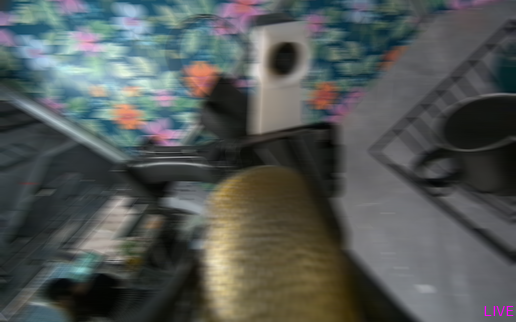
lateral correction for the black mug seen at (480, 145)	right
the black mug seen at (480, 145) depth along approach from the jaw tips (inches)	4.7
